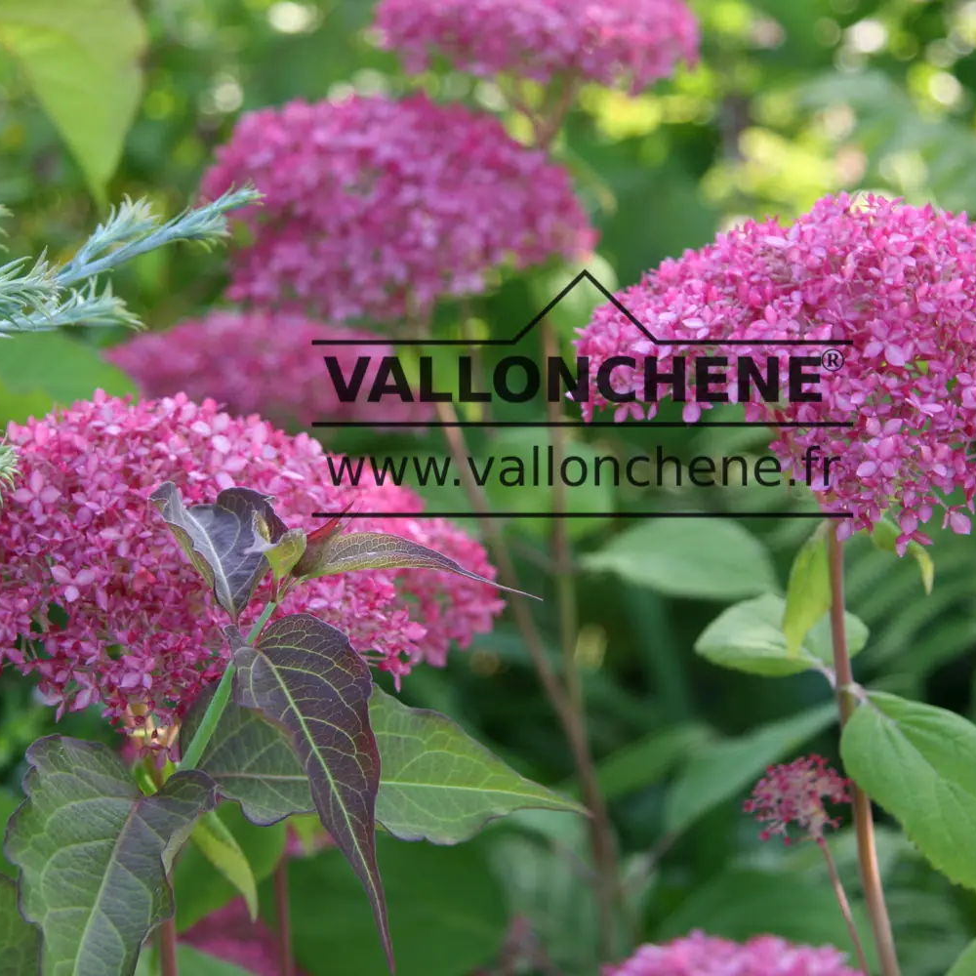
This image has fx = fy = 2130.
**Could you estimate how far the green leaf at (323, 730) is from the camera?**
0.506 metres

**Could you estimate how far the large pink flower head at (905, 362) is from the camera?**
0.543 metres

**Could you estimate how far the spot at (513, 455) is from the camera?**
0.849 metres

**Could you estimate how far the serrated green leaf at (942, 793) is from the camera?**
0.566 metres

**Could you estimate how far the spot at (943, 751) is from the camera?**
0.570 metres

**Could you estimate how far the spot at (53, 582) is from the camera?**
0.549 metres

